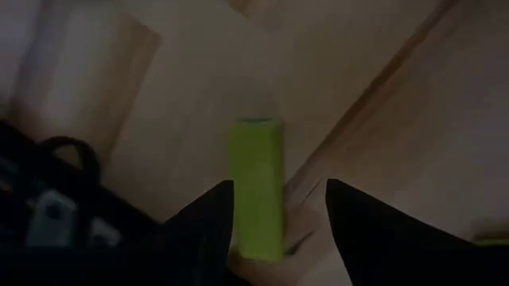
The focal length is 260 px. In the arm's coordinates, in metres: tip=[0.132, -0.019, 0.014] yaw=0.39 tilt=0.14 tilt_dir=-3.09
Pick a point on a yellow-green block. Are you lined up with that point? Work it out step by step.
Yellow-green block: pixel (256, 187)
Where the gripper would land: (282, 171)
Offset right in the picture ≈ -0.013 m
Offset up in the picture ≈ -0.007 m
Picture right, in the arm's axes = (cos(yaw), sin(yaw)) = (cos(0.39), sin(0.39)) = (0.925, 0.380)
Picture up, in the arm's axes = (-sin(yaw), cos(yaw)) = (-0.380, 0.925)
Move = offset right × picture right + offset up × picture up = -0.013 × (0.925, 0.380) + (-0.007) × (-0.380, 0.925) = (-0.009, -0.011) m
Target = tip + move = (0.132, -0.019) + (-0.009, -0.011) = (0.123, -0.030) m
Distance to move = √((-0.009)² + (-0.011)²) = 0.014 m
Lined up (within 0.02 m)? 0.014 < 0.02, so yes
